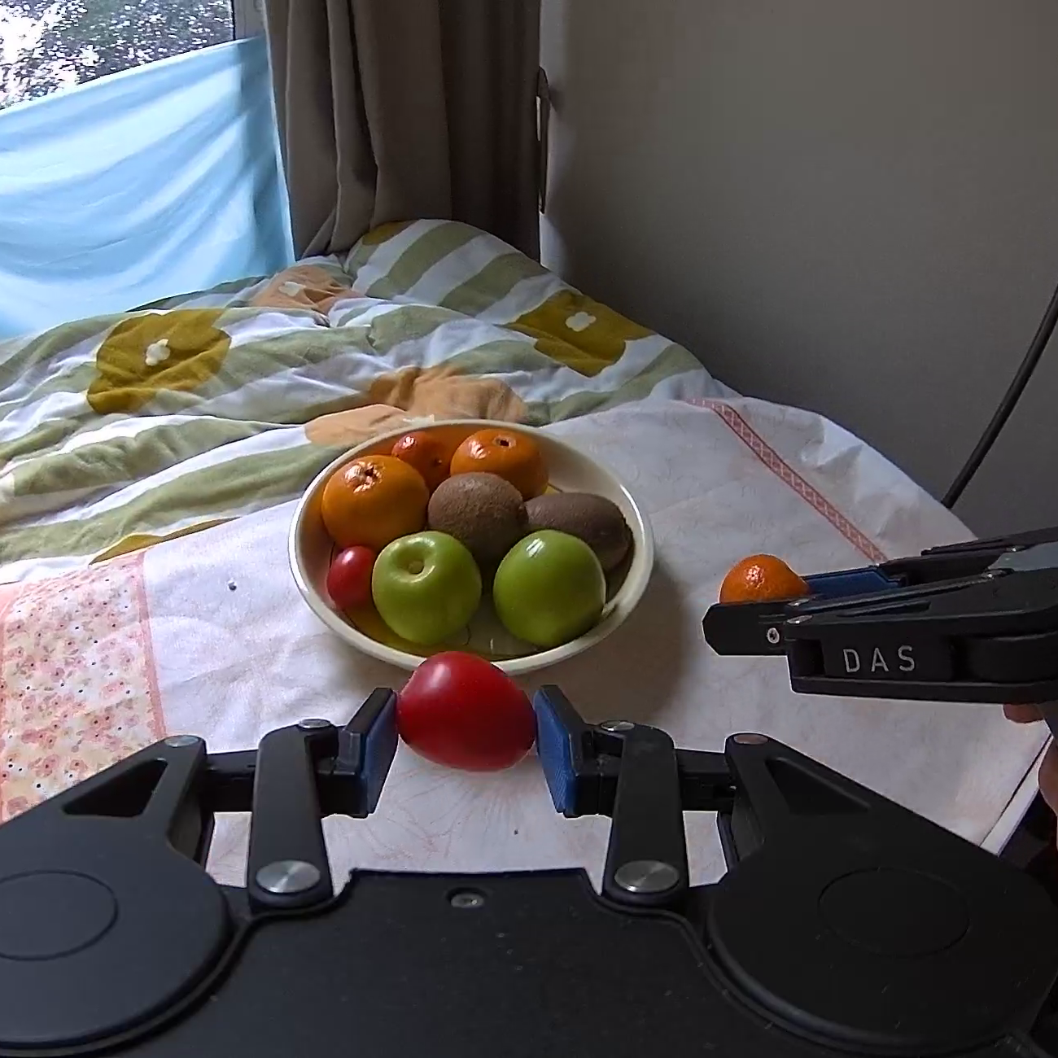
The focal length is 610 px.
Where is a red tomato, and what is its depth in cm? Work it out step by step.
Location: (461, 714)
Opposite edges: (410, 678), (523, 756)
Size in the image = sqrt((523 - 410)^2 + (756 - 678)^2) = 137 px
True size: about 3.4 cm
Distance = focal length * true size / size in the image = 610 * 3.4 / 137 = 15.1 cm
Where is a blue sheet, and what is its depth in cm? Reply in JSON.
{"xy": [131, 189], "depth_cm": 107.3}
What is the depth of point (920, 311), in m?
0.641
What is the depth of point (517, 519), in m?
0.306
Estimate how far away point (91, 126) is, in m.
0.913
